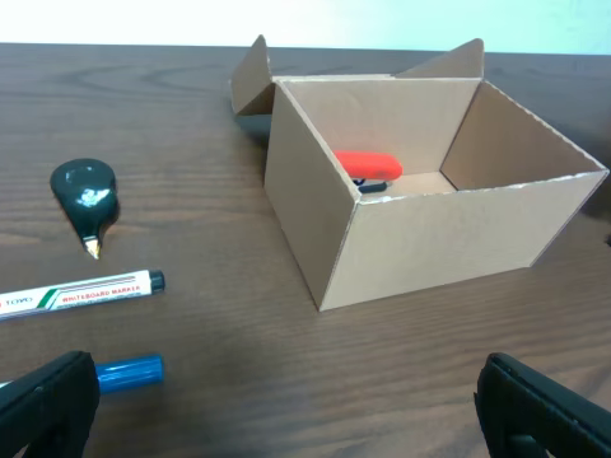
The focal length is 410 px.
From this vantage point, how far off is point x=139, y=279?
25.3 cm
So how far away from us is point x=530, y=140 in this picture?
32.7 cm
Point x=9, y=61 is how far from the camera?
44.6 cm
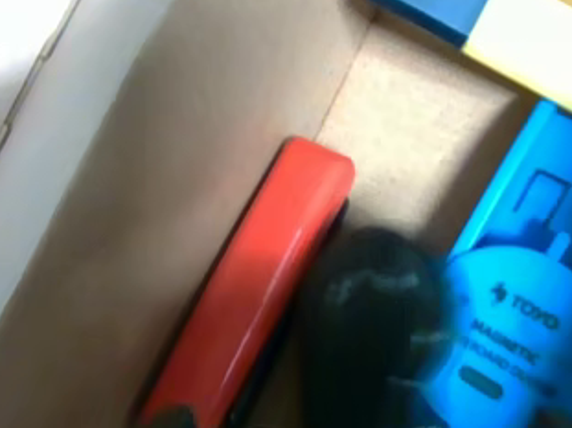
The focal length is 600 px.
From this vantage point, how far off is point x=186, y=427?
9.2 cm
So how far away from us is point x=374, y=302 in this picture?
16.1 cm
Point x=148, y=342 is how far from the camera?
17.2 cm
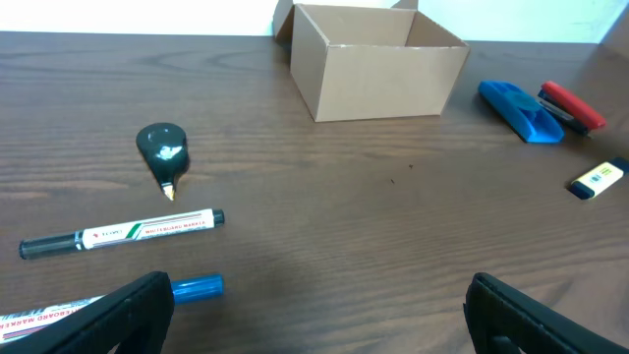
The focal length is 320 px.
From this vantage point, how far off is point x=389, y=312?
23.8 cm
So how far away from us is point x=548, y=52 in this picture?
73.3 cm
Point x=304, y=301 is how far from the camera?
23.5 cm
